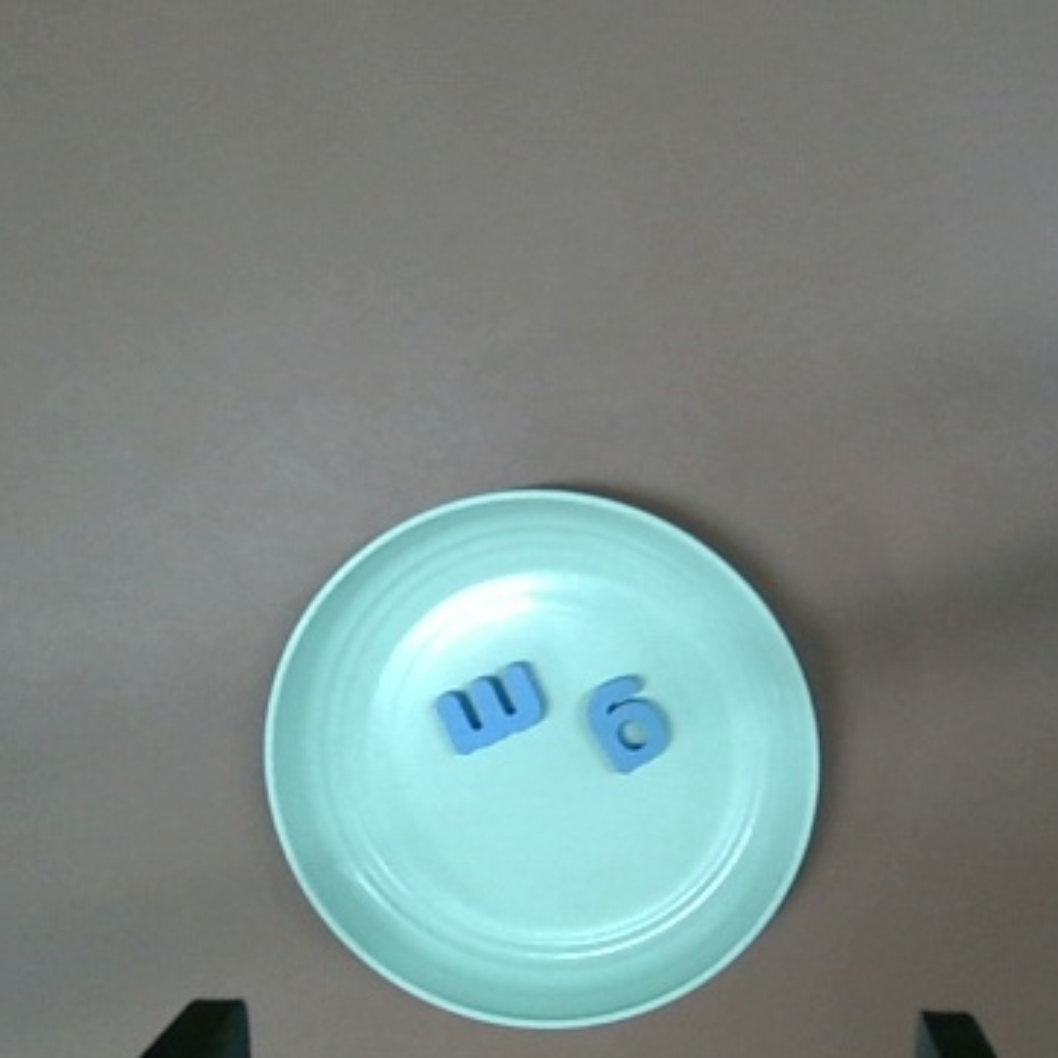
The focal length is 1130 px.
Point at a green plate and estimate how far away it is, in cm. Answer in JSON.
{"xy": [540, 727], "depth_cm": 42.3}
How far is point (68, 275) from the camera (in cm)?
41.0
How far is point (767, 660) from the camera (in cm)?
40.3
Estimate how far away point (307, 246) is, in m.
0.405
